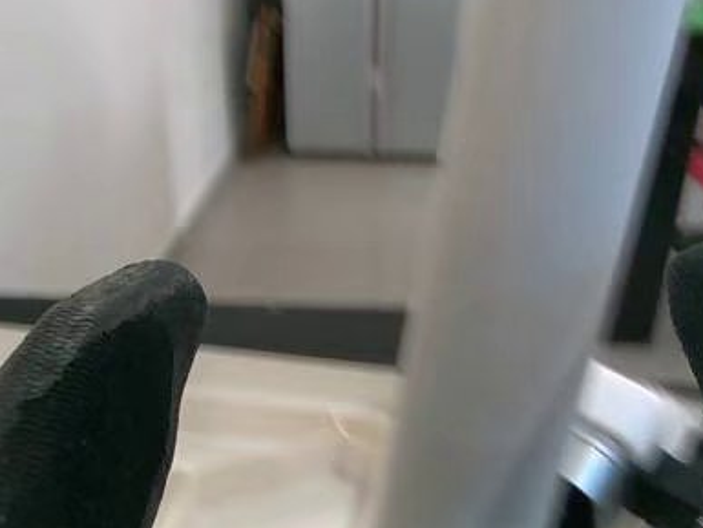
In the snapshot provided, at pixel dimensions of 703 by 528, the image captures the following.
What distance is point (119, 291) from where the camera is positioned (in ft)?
0.278

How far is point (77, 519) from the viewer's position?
0.068 m

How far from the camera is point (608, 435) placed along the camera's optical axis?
0.244 meters

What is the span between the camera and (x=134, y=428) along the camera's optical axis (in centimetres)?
7.9

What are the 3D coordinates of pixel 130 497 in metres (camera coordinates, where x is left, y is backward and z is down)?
(0.022, -0.078, 0.023)

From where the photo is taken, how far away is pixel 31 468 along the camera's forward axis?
0.209 ft

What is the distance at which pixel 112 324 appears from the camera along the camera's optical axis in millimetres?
78

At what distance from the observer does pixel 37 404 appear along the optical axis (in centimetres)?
6.8

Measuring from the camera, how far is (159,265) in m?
0.098

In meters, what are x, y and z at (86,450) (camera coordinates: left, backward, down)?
(0.024, -0.070, 0.017)

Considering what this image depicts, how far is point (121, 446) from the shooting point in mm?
76

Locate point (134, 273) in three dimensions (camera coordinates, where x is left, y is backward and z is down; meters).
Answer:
(0.027, -0.093, 0.001)
